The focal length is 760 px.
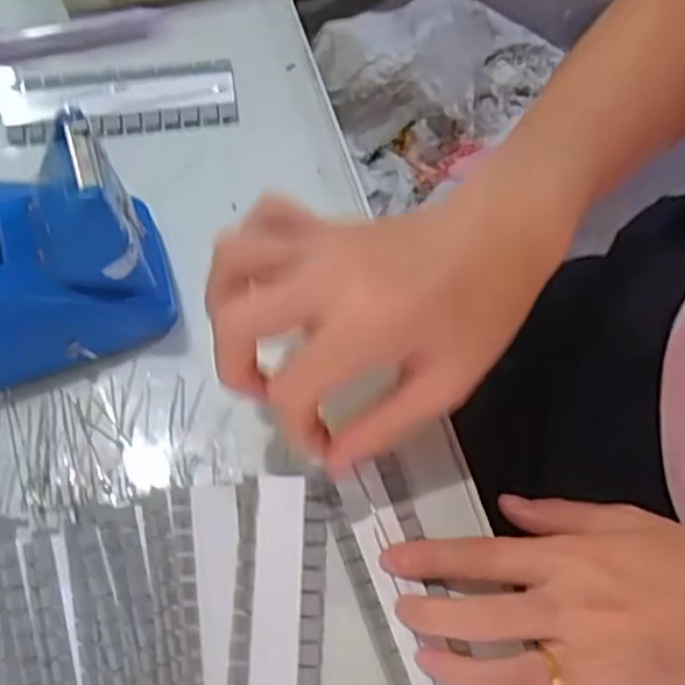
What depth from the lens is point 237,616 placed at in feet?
1.049

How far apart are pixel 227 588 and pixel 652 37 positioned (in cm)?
31.0

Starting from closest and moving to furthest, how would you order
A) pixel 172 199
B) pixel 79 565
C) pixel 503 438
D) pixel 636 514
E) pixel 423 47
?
pixel 79 565, pixel 636 514, pixel 172 199, pixel 503 438, pixel 423 47

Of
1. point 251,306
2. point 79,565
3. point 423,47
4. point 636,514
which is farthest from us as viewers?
point 423,47

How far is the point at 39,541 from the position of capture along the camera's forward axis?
0.317 m

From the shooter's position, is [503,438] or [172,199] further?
[503,438]

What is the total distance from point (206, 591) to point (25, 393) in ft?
0.432

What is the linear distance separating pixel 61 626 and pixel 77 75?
0.976 feet

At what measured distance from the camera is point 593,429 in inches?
18.30

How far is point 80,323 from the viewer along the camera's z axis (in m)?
0.344

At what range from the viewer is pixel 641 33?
1.221ft

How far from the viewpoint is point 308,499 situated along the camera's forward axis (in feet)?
1.137

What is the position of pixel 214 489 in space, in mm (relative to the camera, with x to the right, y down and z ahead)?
(-59, 68, 342)

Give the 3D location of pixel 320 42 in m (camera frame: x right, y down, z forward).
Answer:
(-0.028, -0.341, 0.922)

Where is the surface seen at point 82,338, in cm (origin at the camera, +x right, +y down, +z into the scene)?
(-12.3, -0.1, 35.2)

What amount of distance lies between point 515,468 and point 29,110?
13.64 inches

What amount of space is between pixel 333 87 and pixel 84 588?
2.480 ft

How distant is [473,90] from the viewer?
97.3cm

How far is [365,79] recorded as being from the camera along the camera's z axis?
3.127 ft

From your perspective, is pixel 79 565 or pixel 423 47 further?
pixel 423 47

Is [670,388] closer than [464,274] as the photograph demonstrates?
No

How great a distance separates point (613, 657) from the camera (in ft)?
0.979

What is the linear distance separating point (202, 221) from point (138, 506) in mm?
159
